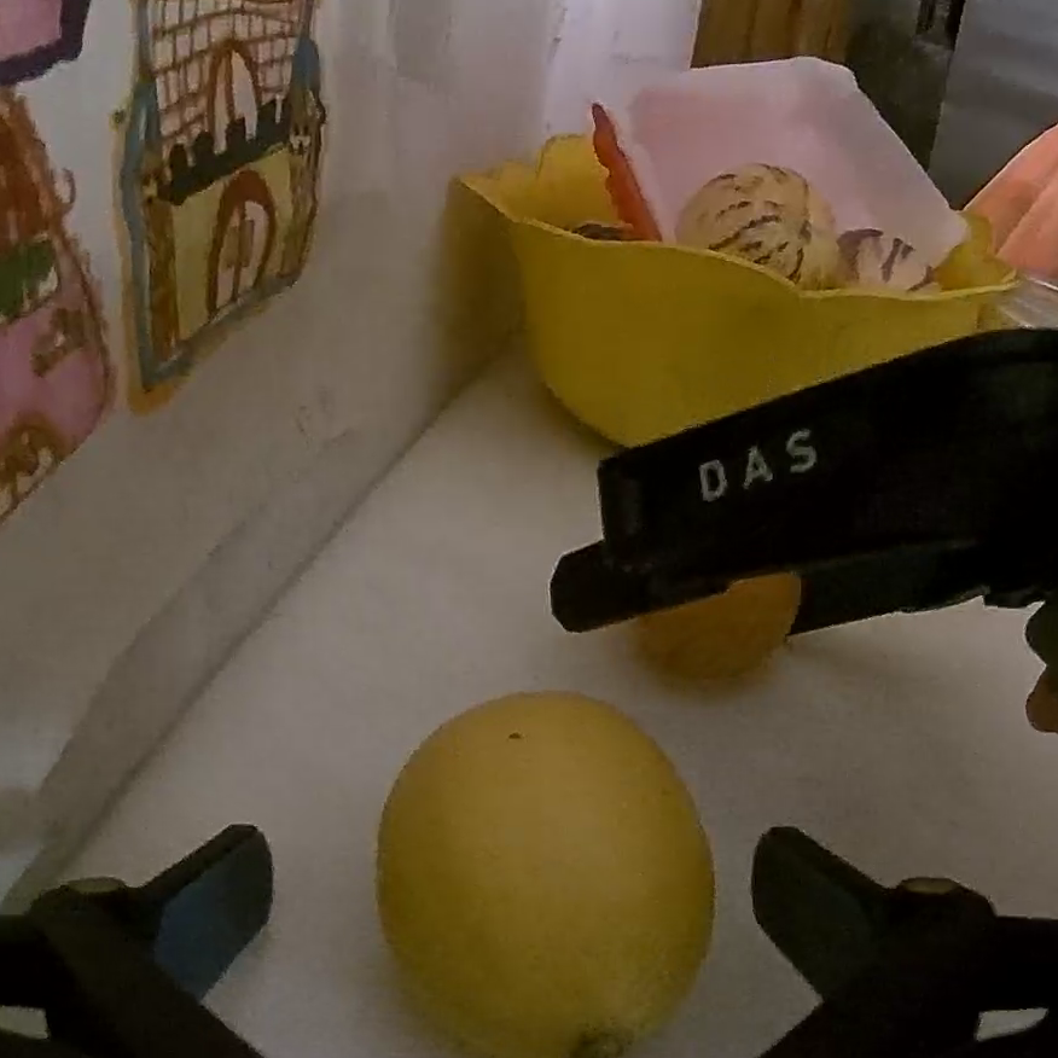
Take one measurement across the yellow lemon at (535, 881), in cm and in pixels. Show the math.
Actual size: about 5.0 cm
Edges: (376, 888), (714, 874)
Size in pixels = sqrt((714 - 376)^2 + (888 - 874)^2) = 338 px
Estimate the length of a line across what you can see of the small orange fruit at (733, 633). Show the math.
Actual size: about 4.1 cm
Edges: (646, 665), (796, 611)
Size in pixels = sqrt((796 - 646)^2 + (665 - 611)^2) = 159 px
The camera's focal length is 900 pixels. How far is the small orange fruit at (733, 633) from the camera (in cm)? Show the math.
Distance = focal length * actual size / size in pixels = 900 * 4.1 / 159 = 23.2 cm
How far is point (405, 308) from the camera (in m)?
0.28
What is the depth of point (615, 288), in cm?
26.4
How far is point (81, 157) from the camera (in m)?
0.10
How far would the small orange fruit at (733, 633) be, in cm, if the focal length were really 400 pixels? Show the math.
Distance = focal length * actual size / size in pixels = 400 * 4.1 / 159 = 10.3 cm
